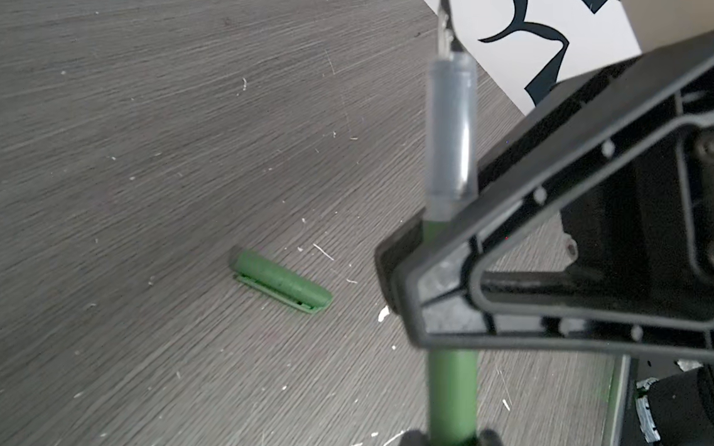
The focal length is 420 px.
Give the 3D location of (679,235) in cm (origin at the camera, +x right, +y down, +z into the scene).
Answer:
(6.9, 0.3, 7.8)

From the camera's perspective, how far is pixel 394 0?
1.762 feet

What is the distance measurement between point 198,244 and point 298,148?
0.107 m

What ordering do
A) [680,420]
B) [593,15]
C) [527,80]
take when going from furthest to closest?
[527,80] > [593,15] > [680,420]

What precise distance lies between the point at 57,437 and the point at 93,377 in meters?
0.023

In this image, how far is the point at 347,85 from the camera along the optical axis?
1.323 ft

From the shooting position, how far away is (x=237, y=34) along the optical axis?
1.205 feet

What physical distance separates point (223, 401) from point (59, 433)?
61 mm

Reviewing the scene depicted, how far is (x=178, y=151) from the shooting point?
11.45 inches

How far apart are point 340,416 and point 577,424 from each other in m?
0.214

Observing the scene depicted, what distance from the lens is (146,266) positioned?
248mm

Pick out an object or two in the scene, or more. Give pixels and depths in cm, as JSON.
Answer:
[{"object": "loose green pen cap", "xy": [279, 286], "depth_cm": 26.7}]

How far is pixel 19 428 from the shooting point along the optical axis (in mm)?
198

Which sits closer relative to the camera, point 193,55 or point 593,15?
point 193,55

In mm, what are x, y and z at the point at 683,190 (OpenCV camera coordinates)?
(68, -6, 75)

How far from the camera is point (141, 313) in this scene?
0.774 feet

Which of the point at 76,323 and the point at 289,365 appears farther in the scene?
the point at 289,365

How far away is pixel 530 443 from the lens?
0.973 ft
